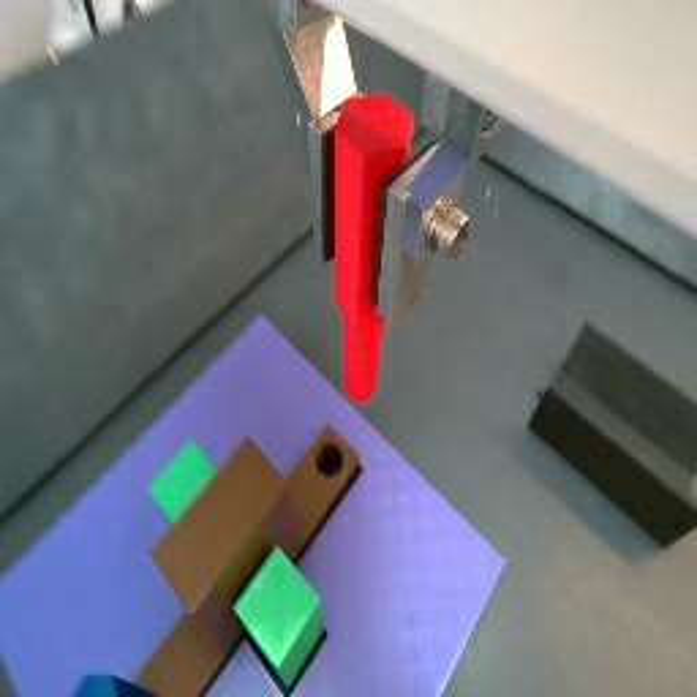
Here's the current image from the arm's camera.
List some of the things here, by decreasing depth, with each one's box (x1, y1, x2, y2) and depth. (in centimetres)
1. black rectangular block: [528, 324, 697, 545]; 36.6 cm
2. purple square board: [0, 319, 504, 697]; 26.4 cm
3. green block: [150, 441, 218, 523]; 23.6 cm
4. brown block: [139, 427, 359, 697]; 22.6 cm
5. green block: [234, 547, 324, 689]; 20.5 cm

